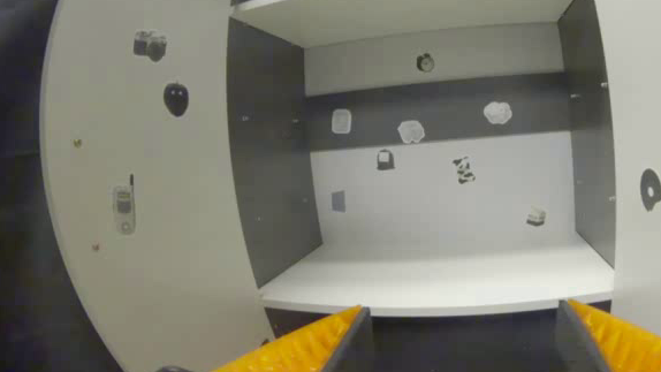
Q1. So which is further, pixel [306, 76] or pixel [496, 53]?
A1. pixel [306, 76]

Q2. Guess how far pixel [333, 134] is from the lens. [cm] Number only.
A2. 68.7

Q3. need distance pixel [252, 99] to pixel [333, 134]
[cm] Number only.
A3. 21.1

Q4. How far from the camera would you say pixel [394, 255] is? [cm] Number only.
A4. 63.6

Q5. I'd like to know which is nearer the camera: pixel [252, 99] or pixel [222, 71].
A5. pixel [222, 71]

Q6. Check whether the distance from the camera to pixel [518, 297] exceeds 19 centimetres. Answer yes or no.
A6. Yes.

